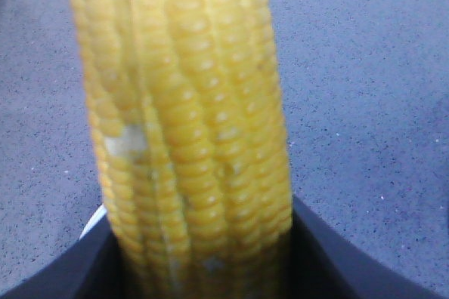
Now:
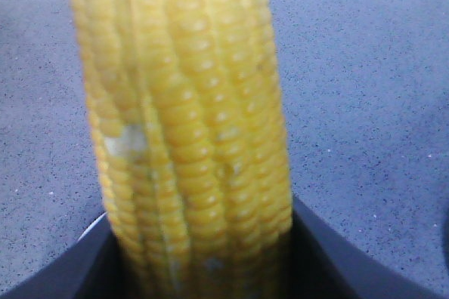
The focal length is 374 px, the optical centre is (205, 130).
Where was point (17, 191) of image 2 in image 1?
[33, 169]
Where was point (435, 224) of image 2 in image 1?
[441, 206]
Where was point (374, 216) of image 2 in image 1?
[381, 197]
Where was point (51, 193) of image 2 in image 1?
[66, 172]
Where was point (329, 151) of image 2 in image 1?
[337, 135]
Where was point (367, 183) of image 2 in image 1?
[375, 166]
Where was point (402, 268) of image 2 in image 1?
[408, 247]
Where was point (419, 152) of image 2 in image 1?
[427, 137]
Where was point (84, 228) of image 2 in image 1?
[98, 205]
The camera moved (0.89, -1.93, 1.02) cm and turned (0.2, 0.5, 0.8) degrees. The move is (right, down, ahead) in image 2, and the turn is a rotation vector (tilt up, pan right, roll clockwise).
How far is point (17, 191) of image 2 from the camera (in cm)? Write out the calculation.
In image 1: (33, 169)
Lens distortion: small
Without the rotation = (33, 169) rotated by (-0.2, -0.5, -0.8) degrees = (30, 173)
Parallax in y = 173 - 191 = -18 px
Pixels from centre = 173 - 130 = 43 px
Depth = (focal length * move down - pixels from centre * move ahead) / parallax = (374 * (-1.93) - 43 * 1.02) / (-18) = (-721.82 - 43.86) / (-18) = -765.68 / (-18) = 42.5 cm
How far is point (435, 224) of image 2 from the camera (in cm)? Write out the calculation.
In image 1: (441, 206)
Lens distortion: small
Without the rotation = (441, 206) rotated by (-0.2, -0.5, -0.8) degrees = (438, 204)
Parallax in y = 204 - 224 = -20 px
Pixels from centre = 204 - 130 = 74 px
Depth = (focal length * move down - pixels from centre * move ahead) / parallax = (374 * (-1.93) - 74 * 1.02) / (-20) = (-721.82 - 75.48) / (-20) = -797.3 / (-20) = 39.9 cm
